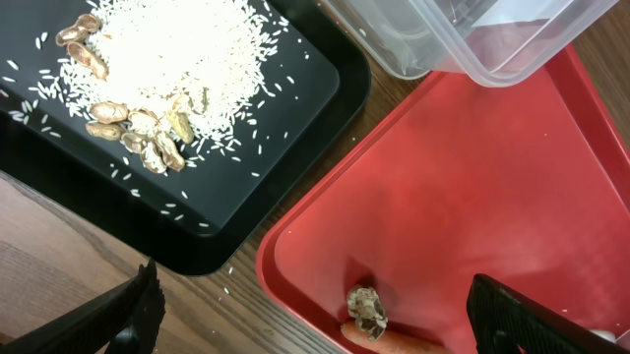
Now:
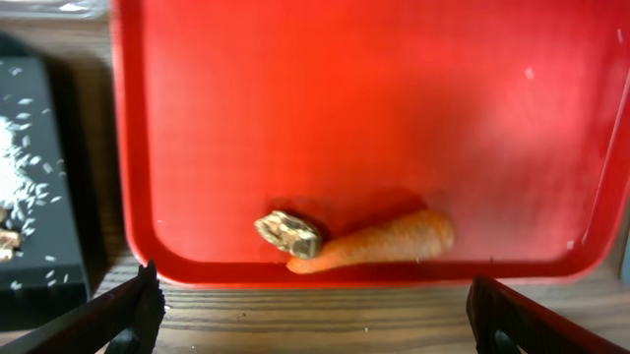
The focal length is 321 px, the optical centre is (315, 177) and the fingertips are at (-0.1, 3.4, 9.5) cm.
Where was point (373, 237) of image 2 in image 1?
[415, 349]
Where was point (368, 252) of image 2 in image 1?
out of view
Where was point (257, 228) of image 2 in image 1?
[354, 292]
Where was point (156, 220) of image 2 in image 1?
[287, 229]
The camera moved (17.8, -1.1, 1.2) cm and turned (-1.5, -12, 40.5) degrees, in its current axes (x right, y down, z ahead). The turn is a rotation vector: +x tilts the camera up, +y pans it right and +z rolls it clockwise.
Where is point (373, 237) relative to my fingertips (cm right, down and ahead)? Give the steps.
In image 1: (415, 349)
Lens distortion: small
Without the rotation = (415, 349) rotated by (1.5, 12, -40.5) degrees = (589, 218)
Shift in x = 589 - 373 = 216 px
Pixels from centre = 589 - 315 = 274 px
Depth = (focal length × move right - pixels from centre × move ahead) / shift = (321 × 17.8 - 274 × 1.2) / 216 = (5713.8 - 328.8) / 216 = 5385 / 216 = 24.9 cm
Right of the camera = (x - centre x) × depth / focal length = (373 - 315) × 24.9 / 321 = 4.5 cm
Down from the camera = (y - centre y) × depth / focal length = (237 - 177) × 24.9 / 321 = 4.7 cm
From the fingertips = (right, down, depth) - fingertips = (4.5, 4.7, 24.9) - (-0.1, 3.4, 9.5) = (4.6, 1.3, 15.4) cm
Between the fingers? no
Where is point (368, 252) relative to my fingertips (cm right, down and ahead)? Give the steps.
In image 1: out of view, so can't triangulate
Estimated depth ≈ 24.4 cm
Right of the camera = (x - centre x) × depth / focal length = (368 - 315) × 24.4 / 321 = 4.0 cm
Down from the camera = (y - centre y) × depth / focal length = (252 - 177) × 24.4 / 321 = 5.7 cm
From the fingertips = (right, down, depth) - fingertips = (4.0, 5.7, 24.4) - (-0.1, 3.4, 9.5) = (4.1, 2.3, 14.9) cm
Between the fingers? no
